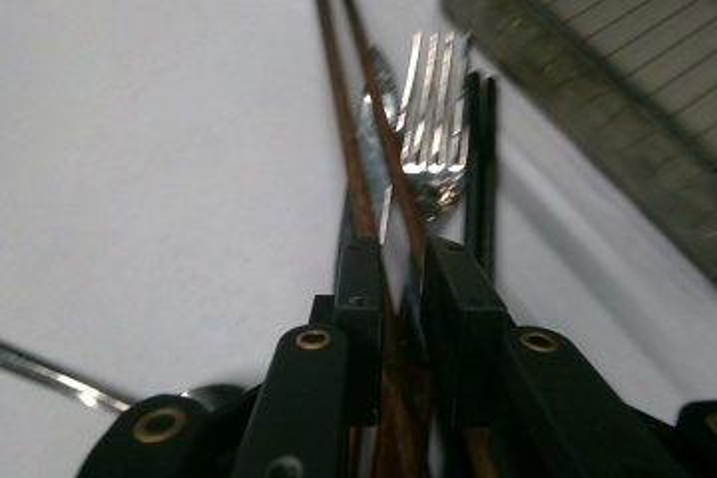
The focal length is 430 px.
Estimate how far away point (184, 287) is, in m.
0.136
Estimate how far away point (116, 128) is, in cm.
16.0
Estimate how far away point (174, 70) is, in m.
0.168
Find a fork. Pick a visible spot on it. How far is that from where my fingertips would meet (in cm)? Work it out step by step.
Where the fingertips would meet: pixel (392, 264), depth ≈ 11.2 cm
Fork: pixel (433, 124), depth ≈ 15.0 cm
Forward = object depth − fingertip depth = 15.0 − 11.2 = 3.8 cm
Right of the fingertips ≈ 1.7 cm
Down from the fingertips ≈ -4.6 cm
Straight-line distance = √(forward² + right² + down²) = √(3.8² + 1.7² + (-4.6)²) = 6.2 cm
